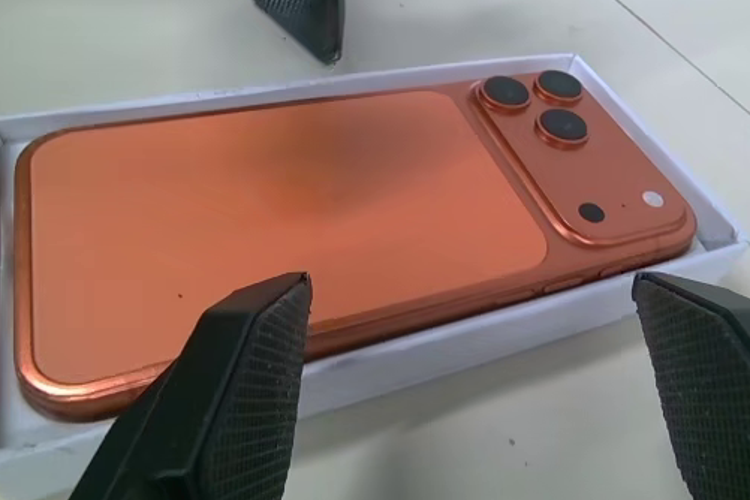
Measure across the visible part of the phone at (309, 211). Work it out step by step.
Actual size ~ 17.1 cm
Edge pixels: (15, 292), (619, 127)
Apparent size = sqrt((619 - 15)**2 + (292 - 127)**2) = 626 px
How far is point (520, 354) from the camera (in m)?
0.161
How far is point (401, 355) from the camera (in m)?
0.133
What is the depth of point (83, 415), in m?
0.111
